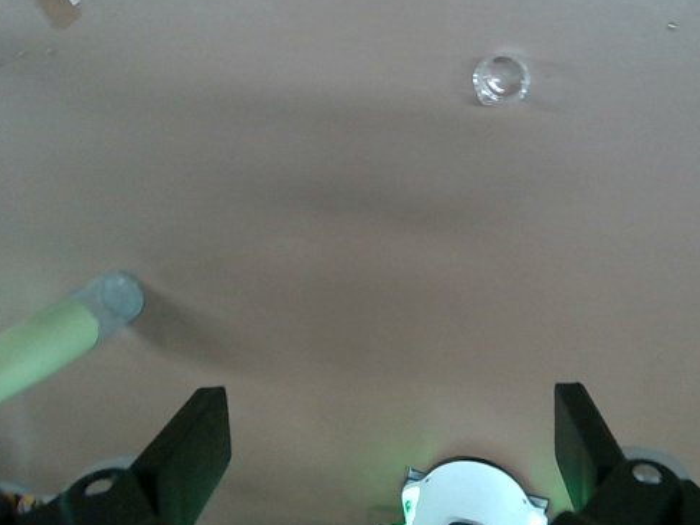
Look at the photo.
The jigger: which way does the cup have to move to get there, right or left?
A: right B: left
=> B
Choose right or left: which side of the bottle is the cup on in the image?
A: right B: left
=> A
To land on the bottle, should the cup move up or down on screen?
A: down B: up
=> A
